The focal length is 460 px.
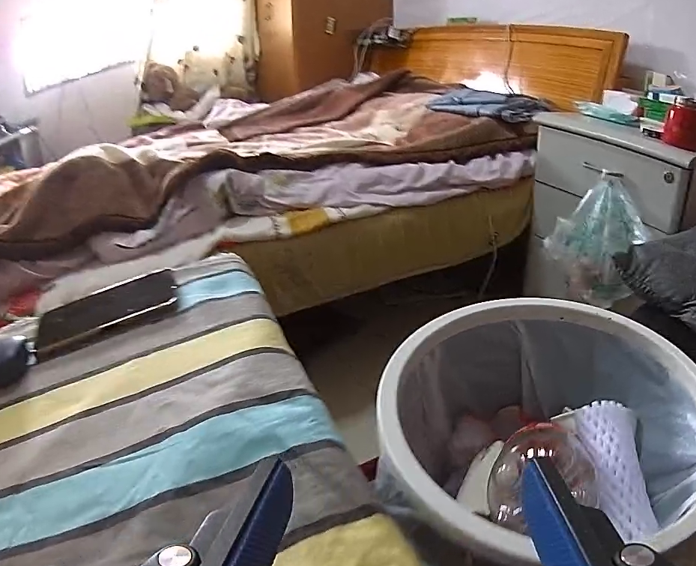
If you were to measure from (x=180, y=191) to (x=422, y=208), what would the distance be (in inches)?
19.59

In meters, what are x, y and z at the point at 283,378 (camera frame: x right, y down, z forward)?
(-0.044, 0.063, 0.306)

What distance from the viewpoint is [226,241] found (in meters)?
0.832

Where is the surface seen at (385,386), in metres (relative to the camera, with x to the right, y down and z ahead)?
(0.023, 0.065, 0.284)

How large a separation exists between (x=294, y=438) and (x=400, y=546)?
0.089m

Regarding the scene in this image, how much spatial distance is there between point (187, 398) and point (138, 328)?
0.127m

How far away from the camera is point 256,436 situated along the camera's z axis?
0.835 feet

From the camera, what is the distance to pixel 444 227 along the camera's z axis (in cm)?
98.5

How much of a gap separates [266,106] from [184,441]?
173.5 centimetres

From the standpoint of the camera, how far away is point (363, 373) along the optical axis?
1.067m

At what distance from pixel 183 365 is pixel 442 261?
773 mm

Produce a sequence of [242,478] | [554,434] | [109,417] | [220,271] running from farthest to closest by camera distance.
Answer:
[220,271] > [109,417] > [554,434] > [242,478]

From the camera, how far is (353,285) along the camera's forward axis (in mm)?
941

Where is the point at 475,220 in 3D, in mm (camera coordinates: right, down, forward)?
(283, -146, 1009)

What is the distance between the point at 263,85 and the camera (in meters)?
2.620

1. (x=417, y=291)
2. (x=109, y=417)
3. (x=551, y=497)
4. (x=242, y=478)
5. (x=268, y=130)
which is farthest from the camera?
(x=268, y=130)

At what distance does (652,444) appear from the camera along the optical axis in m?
0.278

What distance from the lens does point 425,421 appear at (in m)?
0.331

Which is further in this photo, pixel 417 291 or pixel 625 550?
pixel 417 291

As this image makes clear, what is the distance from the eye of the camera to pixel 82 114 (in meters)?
2.360

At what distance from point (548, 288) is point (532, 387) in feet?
2.487

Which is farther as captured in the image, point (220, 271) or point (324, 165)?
point (324, 165)

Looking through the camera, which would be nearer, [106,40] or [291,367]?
[291,367]
